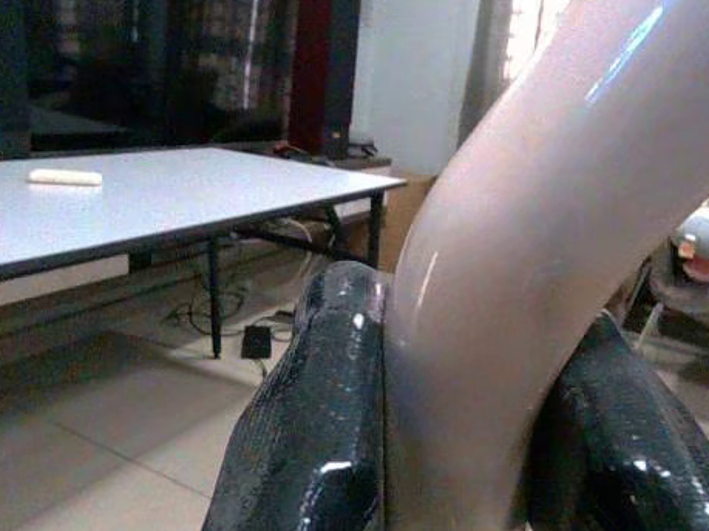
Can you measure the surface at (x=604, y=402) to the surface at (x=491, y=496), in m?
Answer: about 0.019 metres
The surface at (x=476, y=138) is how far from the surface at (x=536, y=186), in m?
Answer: about 0.012 metres
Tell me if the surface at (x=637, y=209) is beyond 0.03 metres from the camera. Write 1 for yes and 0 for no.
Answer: 1
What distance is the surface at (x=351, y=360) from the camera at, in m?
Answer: about 0.068 metres
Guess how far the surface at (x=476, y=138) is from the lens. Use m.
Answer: about 0.069 metres
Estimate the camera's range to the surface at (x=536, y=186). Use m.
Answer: about 0.060 metres
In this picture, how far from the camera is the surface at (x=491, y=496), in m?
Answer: about 0.072 metres
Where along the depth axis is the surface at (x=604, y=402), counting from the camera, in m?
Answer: about 0.061 metres
